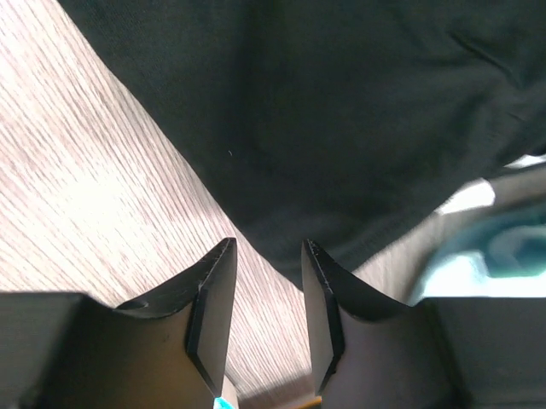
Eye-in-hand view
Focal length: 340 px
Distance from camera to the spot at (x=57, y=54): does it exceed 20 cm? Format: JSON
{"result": false}
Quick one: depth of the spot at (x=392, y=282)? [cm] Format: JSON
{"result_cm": 24.5}
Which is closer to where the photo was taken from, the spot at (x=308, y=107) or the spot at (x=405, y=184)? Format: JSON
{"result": "spot at (x=308, y=107)"}
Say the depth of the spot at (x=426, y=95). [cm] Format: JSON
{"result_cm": 13.6}
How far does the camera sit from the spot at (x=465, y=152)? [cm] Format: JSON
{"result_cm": 14.4}
